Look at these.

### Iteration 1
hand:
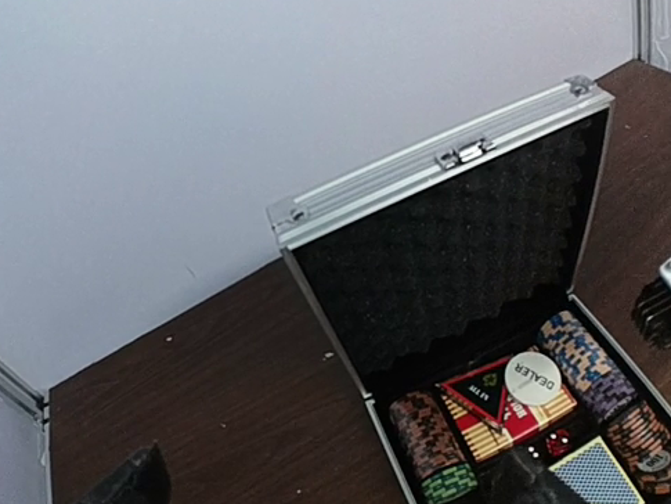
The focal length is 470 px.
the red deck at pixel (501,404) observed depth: 13.0 inches

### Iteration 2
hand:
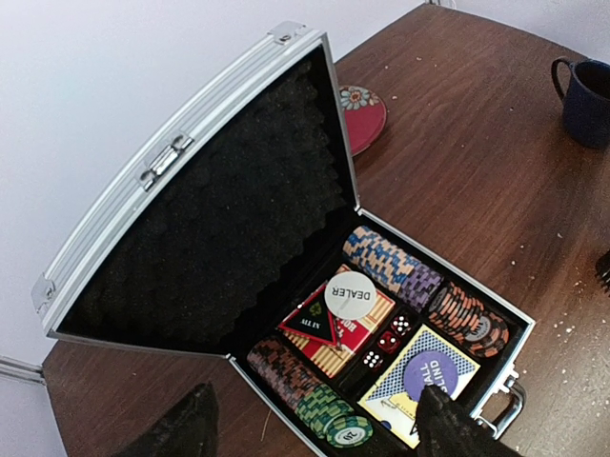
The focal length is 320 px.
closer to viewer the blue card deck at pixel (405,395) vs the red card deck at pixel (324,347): the blue card deck
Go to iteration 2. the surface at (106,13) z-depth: 10.5 inches
